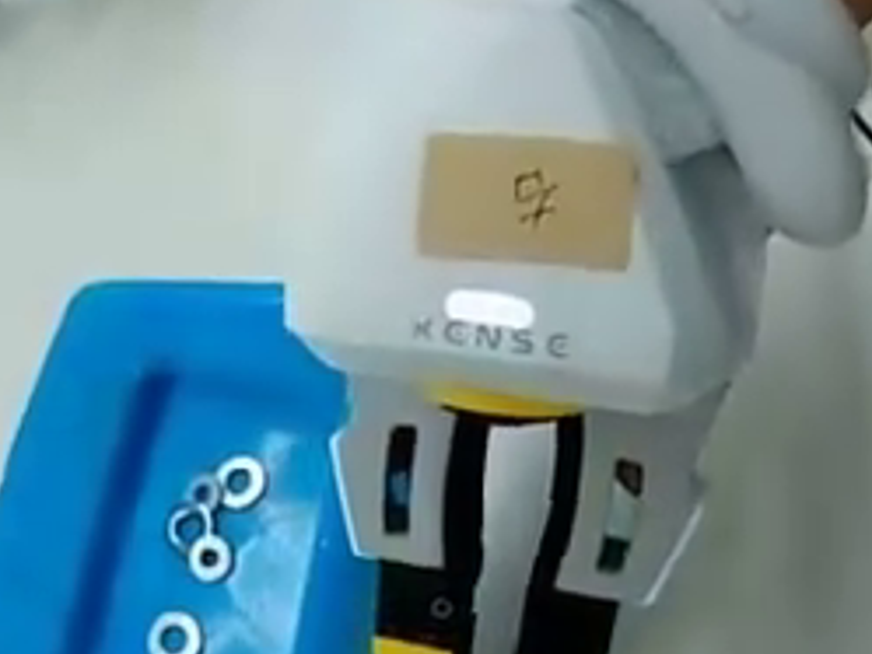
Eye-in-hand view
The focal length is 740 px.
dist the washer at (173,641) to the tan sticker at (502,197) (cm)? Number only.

20.7

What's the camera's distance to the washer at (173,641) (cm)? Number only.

22.6

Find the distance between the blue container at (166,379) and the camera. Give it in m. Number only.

0.277

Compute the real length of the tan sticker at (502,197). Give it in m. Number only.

0.025

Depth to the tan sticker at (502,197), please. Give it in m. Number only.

0.084

